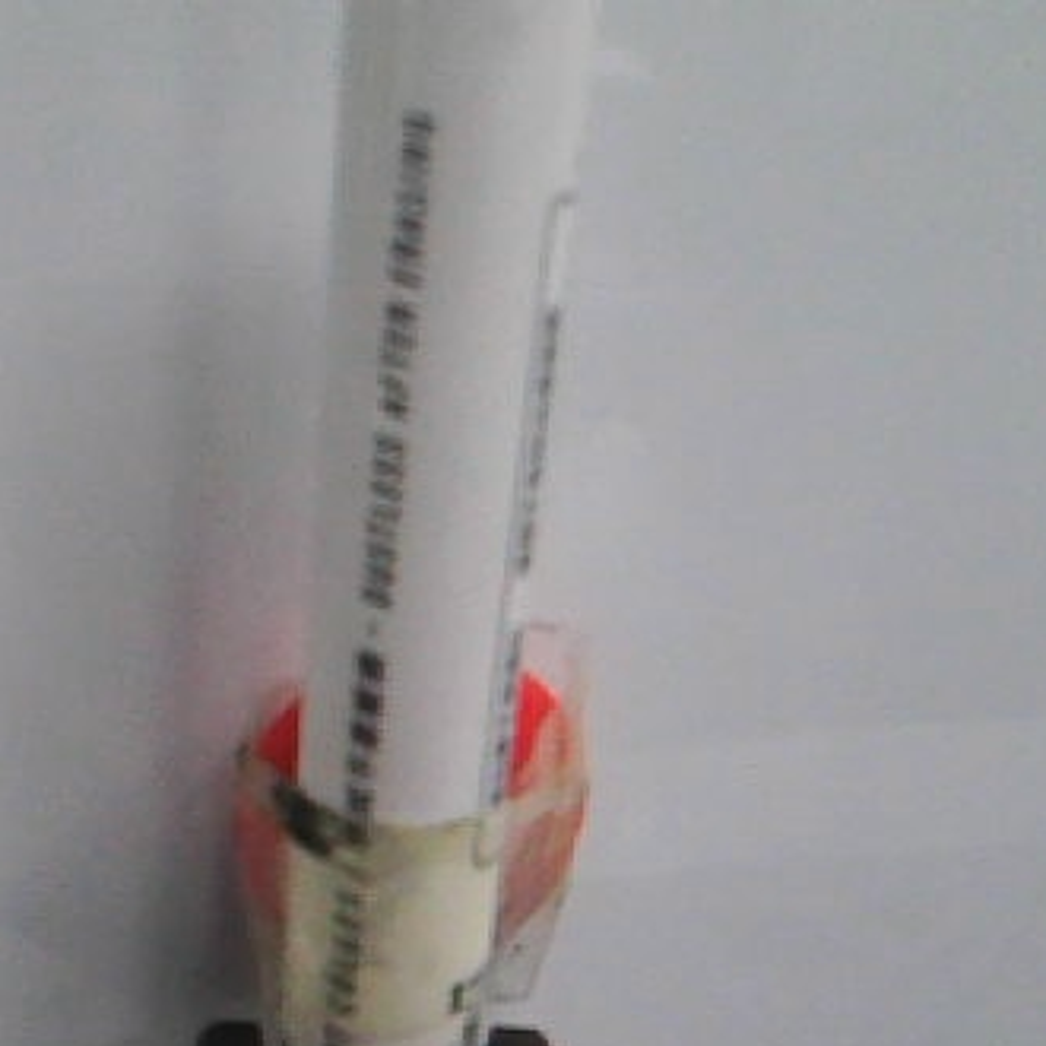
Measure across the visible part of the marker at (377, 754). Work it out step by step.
Actual size ≈ 1.4 cm
Edges: (299, 749), (507, 764)
Apparent size = √((507 - 299)² + (764 - 749)²) = 209 px
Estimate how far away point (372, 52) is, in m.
0.084
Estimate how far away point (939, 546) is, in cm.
14.1
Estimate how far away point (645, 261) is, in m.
0.125
